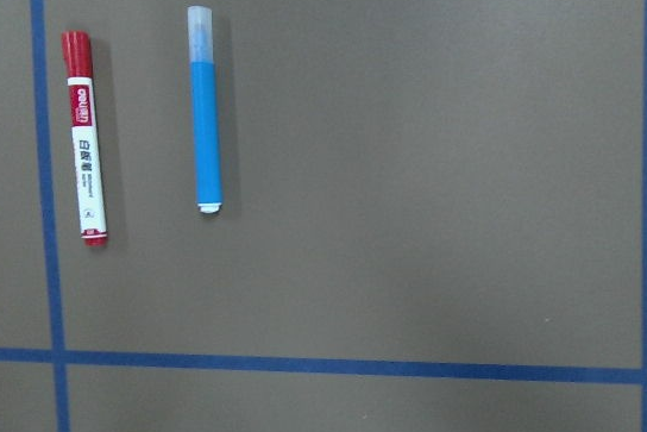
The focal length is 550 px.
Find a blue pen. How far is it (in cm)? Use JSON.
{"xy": [199, 14], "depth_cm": 35.4}
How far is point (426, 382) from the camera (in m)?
0.356
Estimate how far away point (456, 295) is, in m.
0.350
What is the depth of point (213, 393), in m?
0.376
